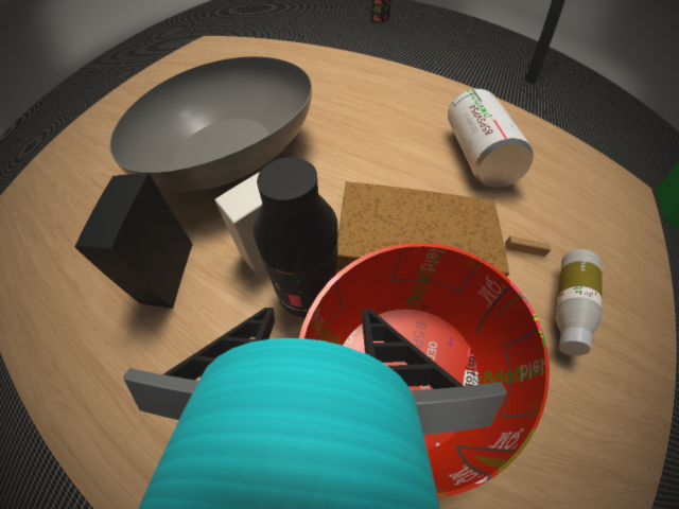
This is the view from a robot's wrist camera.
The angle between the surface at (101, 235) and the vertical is 90 degrees.
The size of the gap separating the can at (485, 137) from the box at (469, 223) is 33 mm.
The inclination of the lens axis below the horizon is 59 degrees.
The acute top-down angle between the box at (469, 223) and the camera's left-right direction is 7 degrees.
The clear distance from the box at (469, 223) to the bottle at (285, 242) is 6 mm.
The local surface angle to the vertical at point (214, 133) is 90 degrees.
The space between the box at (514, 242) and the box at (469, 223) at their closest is 14 mm.
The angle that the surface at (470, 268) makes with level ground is 87 degrees.
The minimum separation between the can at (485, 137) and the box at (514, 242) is 73 mm.
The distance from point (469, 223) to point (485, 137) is 97 mm.
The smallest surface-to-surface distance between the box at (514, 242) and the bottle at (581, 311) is 15 mm.
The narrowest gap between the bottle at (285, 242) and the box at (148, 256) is 92 mm.
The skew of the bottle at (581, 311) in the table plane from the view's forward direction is 27 degrees.
